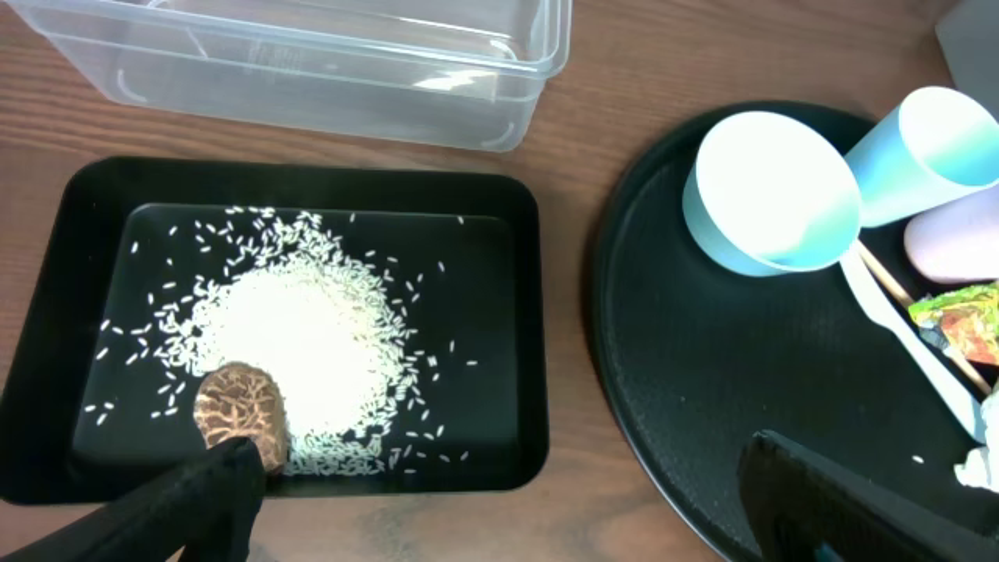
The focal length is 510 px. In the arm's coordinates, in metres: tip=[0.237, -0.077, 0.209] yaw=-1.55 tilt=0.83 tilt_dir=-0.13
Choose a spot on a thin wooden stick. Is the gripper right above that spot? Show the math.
Thin wooden stick: at (879, 270)
Going straight down, the gripper lands at: (442, 467)
Gap right in the picture ≈ 0.316 m
Gap up in the picture ≈ 0.139 m
Picture right, in the arm's axes = (cos(yaw), sin(yaw)) = (cos(-1.55), sin(-1.55)) = (0.021, -1.000)
Picture up, in the arm's axes = (-sin(yaw), cos(yaw)) = (1.000, 0.021)
Move = gap right × picture right + gap up × picture up = 0.316 × (0.021, -1.000) + 0.139 × (1.000, 0.021) = (0.146, -0.313) m
Goal = tip + move = (0.237, -0.077) + (0.146, -0.313) = (0.383, -0.390) m
Distance to move = √(0.146² + (-0.313)²) = 0.345 m
Lined up (within 0.02 m)? 0.345 ≥ 0.02, so no
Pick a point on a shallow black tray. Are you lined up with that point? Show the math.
Shallow black tray: at (737, 356)
Going straight down, the gripper lands at: (442, 467)
Gap right in the picture ≈ 0.195 m
Gap up in the picture ≈ 0.072 m
Picture right, in the arm's axes = (cos(yaw), sin(yaw)) = (cos(-1.55), sin(-1.55)) = (0.021, -1.000)
Picture up, in the arm's axes = (-sin(yaw), cos(yaw)) = (1.000, 0.021)
Move = gap right × picture right + gap up × picture up = 0.195 × (0.021, -1.000) + 0.072 × (1.000, 0.021) = (0.076, -0.193) m
Goal = tip + move = (0.237, -0.077) + (0.076, -0.193) = (0.313, -0.270) m
Distance to move = √(0.076² + (-0.193)²) = 0.207 m
Lined up (within 0.02 m)? 0.207 ≥ 0.02, so no
